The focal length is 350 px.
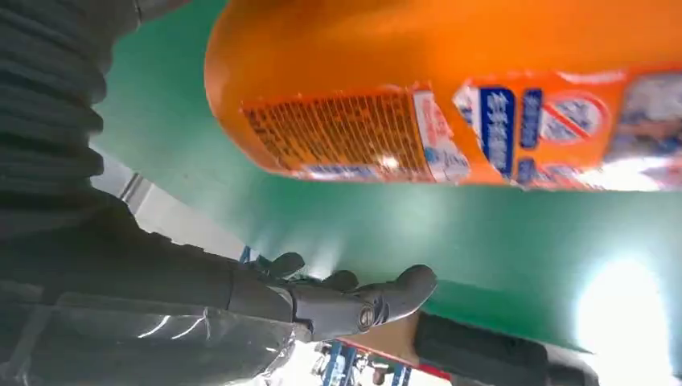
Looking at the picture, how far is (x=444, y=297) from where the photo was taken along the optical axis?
60.0 cm

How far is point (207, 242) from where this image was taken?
142.8cm

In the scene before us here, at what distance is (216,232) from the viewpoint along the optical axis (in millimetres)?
1467

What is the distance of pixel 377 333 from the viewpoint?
742 mm

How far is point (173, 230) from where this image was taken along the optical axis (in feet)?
4.18

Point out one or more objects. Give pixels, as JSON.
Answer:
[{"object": "bottle", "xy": [449, 88]}]

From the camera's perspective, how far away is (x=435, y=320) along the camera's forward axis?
762 millimetres
